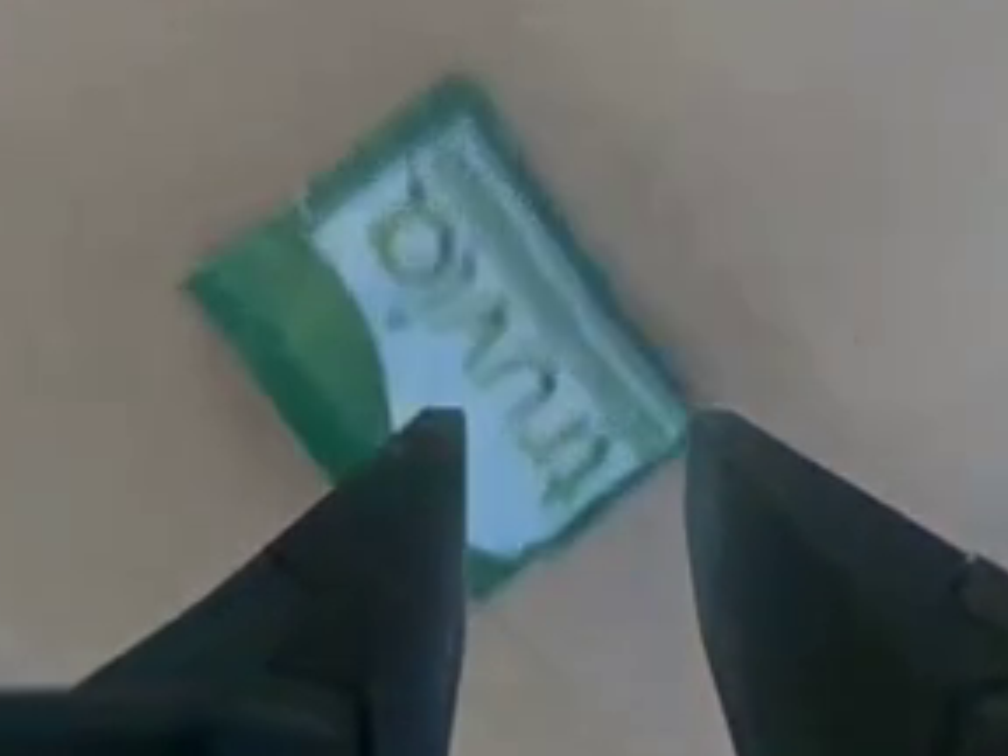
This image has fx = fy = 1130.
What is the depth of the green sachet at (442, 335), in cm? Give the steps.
Actual size ≈ 5.1 cm
Edge pixels: (327, 177), (580, 525)
Size in pixels = √((580 − 327)² + (525 − 177)²) = 430 px
Distance = focal length × actual size ÷ size in pixels = 1130 × 5.1 ÷ 430 = 13.4 cm
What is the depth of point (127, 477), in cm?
13.4
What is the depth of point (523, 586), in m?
0.140
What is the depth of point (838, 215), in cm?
13.5
